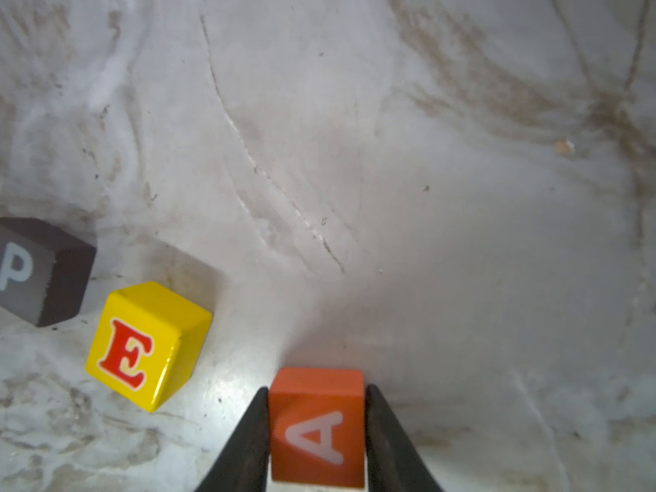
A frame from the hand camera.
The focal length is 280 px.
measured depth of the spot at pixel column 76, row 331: 11.1 centimetres
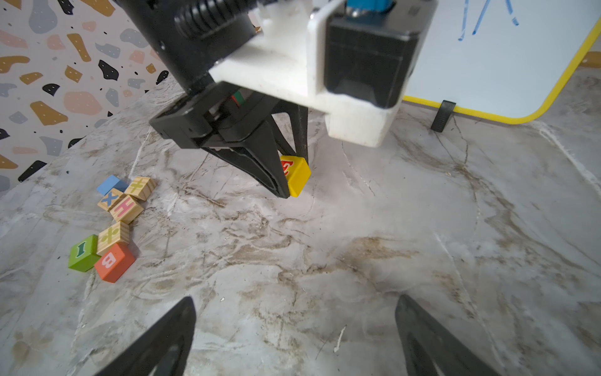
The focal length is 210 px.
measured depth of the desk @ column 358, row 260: 19.1 centimetres
